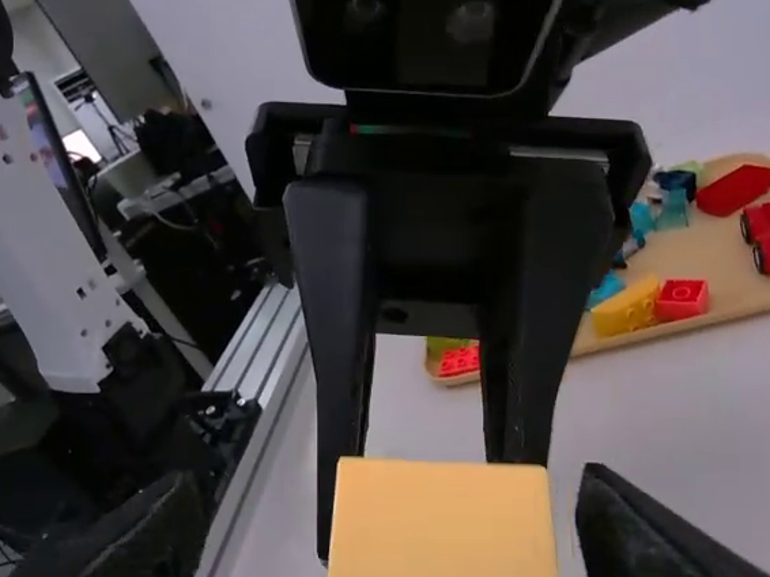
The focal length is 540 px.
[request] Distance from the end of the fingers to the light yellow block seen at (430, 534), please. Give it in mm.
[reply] 19 millimeters
